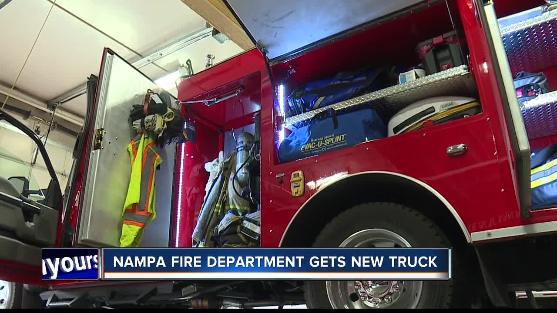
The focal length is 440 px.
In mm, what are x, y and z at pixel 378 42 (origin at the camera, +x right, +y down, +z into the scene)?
(742, -845, 3242)

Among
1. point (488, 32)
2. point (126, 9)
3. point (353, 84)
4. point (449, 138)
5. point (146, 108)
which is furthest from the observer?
point (126, 9)

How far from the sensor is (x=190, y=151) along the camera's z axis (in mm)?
4266

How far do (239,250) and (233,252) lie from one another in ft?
0.10

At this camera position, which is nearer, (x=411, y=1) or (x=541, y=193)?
(x=541, y=193)

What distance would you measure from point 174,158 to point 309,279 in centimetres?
230

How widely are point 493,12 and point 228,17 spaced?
2779 millimetres

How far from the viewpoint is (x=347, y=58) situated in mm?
3438

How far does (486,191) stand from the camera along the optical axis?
2.18m

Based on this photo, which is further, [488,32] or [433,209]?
[433,209]

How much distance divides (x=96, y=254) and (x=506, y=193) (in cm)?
220

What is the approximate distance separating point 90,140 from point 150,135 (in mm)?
526

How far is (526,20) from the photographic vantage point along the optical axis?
7.99 feet

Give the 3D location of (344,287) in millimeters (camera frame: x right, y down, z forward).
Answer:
(371, 730, 2447)

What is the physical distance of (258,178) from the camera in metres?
3.65

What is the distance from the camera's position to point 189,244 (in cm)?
397

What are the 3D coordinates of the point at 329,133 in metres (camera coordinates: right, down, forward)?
(0.34, -0.15, 2.89)

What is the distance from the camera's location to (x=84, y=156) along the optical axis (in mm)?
3287

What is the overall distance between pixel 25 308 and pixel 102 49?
518 centimetres

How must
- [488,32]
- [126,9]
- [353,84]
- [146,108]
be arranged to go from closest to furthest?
[488,32] → [353,84] → [146,108] → [126,9]

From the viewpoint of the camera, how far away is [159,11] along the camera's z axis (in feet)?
21.5

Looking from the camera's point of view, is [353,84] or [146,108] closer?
[353,84]

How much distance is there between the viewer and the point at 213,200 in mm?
3719
